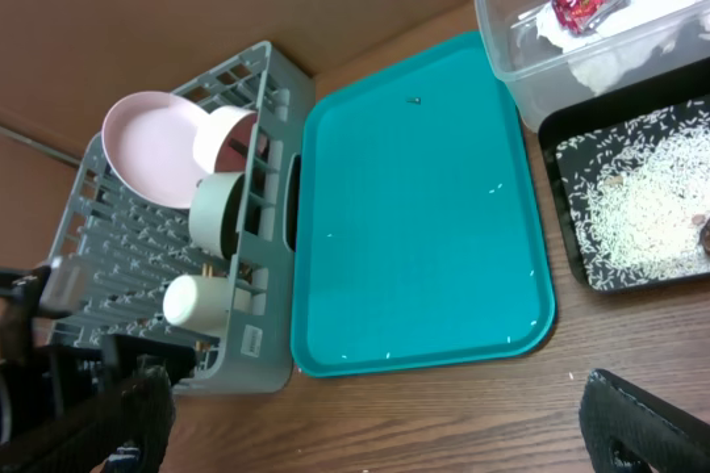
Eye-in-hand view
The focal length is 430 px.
What advance is still needed to bring the fingertips level with the teal serving tray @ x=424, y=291?
Answer: I'd say 32.6 centimeters.
